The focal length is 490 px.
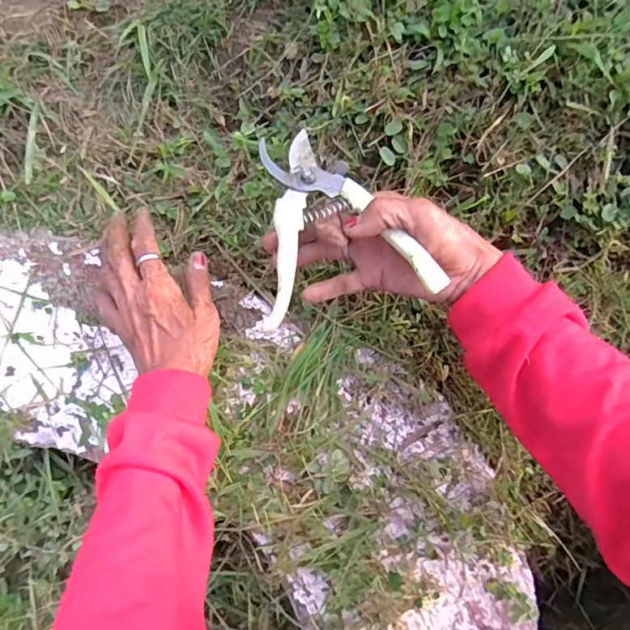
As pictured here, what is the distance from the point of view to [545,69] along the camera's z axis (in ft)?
1.26

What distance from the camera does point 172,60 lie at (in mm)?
414

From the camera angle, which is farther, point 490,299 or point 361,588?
point 361,588

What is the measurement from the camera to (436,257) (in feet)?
1.02

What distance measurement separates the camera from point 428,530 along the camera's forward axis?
41.8 cm

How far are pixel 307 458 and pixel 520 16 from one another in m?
0.39

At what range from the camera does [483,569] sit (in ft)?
1.38

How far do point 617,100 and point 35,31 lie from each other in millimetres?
491

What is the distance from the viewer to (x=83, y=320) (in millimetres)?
421

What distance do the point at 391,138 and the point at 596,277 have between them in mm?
206

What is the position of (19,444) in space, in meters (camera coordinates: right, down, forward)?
(-0.266, 0.117, 0.438)

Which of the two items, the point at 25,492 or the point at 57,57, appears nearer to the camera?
the point at 57,57

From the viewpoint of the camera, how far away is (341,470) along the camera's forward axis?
400 mm

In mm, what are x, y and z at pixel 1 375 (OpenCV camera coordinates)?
(-274, 53, 423)

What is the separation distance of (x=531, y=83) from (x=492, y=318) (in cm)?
19.6

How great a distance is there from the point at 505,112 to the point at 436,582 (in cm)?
39.8

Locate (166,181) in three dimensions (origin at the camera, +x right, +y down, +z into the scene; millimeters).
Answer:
(-131, -118, 428)

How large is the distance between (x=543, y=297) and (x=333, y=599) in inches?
12.47

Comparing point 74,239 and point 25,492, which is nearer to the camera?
point 74,239

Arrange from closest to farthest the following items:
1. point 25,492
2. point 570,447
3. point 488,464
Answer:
point 570,447
point 488,464
point 25,492

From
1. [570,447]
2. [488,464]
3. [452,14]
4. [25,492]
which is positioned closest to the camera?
[570,447]

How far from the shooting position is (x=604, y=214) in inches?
15.35

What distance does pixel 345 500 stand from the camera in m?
0.40
